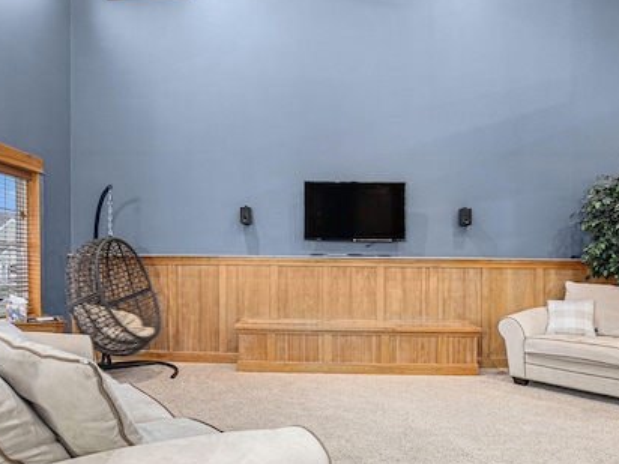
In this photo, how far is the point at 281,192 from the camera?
4.93m

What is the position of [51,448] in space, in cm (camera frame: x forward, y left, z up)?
(100, 59, -49)

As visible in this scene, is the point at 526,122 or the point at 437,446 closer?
the point at 437,446

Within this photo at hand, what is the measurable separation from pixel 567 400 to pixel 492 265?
1579 mm

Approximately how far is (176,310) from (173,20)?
10.2 ft

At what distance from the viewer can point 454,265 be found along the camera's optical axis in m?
4.76

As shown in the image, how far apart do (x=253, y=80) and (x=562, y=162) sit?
332cm

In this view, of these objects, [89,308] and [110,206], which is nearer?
[89,308]

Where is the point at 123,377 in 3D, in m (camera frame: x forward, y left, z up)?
(4.07, 1.69, -1.33)

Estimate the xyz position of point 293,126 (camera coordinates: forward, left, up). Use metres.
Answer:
(4.97, 0.18, 1.10)

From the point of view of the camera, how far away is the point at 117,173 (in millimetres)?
4969

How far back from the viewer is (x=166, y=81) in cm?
501

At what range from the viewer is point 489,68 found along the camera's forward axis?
498 centimetres

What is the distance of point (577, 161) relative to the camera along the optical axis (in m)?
4.88

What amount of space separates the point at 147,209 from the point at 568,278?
4.44 meters

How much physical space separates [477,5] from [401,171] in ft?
6.22

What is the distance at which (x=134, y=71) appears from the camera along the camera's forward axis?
5019mm

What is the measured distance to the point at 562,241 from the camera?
15.9 ft

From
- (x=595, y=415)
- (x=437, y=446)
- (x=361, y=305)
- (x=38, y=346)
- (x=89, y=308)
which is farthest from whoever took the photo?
(x=361, y=305)

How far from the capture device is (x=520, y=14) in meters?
5.02

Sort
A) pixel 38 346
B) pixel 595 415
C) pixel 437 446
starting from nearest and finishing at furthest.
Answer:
pixel 38 346 → pixel 437 446 → pixel 595 415

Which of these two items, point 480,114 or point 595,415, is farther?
point 480,114

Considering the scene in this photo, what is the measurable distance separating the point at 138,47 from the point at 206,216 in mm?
1968
